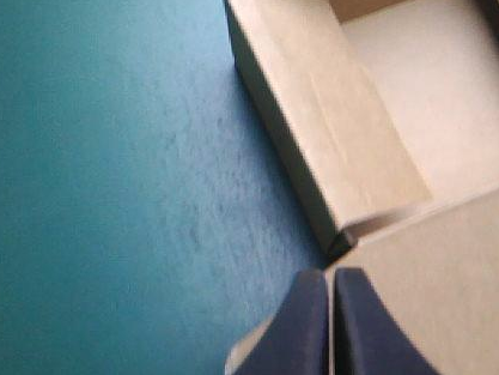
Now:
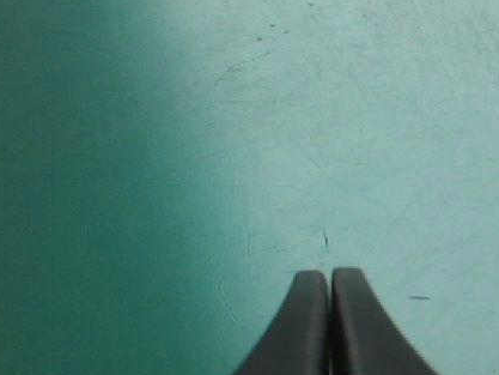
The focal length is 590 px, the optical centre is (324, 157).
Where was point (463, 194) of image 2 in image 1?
out of view
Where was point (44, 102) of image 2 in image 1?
out of view
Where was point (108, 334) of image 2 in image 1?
out of view
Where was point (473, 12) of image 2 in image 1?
hidden
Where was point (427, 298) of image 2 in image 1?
out of view
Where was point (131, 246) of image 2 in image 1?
out of view
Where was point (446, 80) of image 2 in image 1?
hidden
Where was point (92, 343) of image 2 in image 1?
out of view
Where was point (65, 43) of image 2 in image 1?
out of view
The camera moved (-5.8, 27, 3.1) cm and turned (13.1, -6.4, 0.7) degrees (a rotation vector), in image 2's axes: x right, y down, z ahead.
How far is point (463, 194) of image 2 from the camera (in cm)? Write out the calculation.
In image 1: out of view, so can't triangulate
Depth ≈ 29.6 cm
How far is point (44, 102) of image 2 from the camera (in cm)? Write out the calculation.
In image 1: out of view, so can't triangulate
Depth ≈ 31.4 cm
